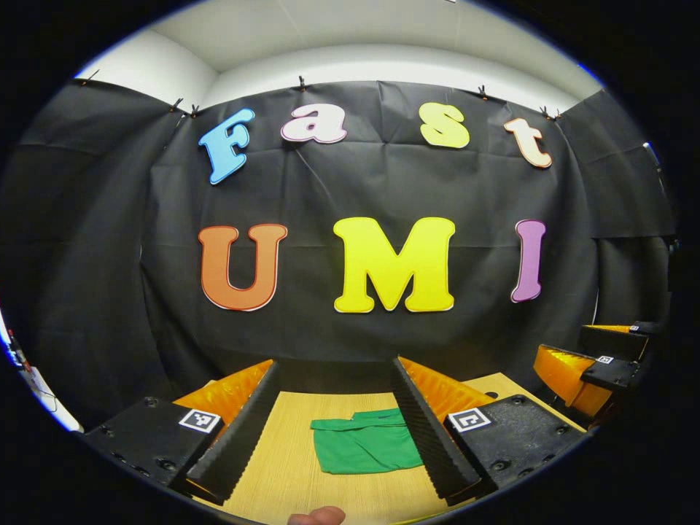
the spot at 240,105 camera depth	547 millimetres
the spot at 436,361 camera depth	579 millimetres
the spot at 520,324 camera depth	583 millimetres
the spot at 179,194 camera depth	538 millimetres
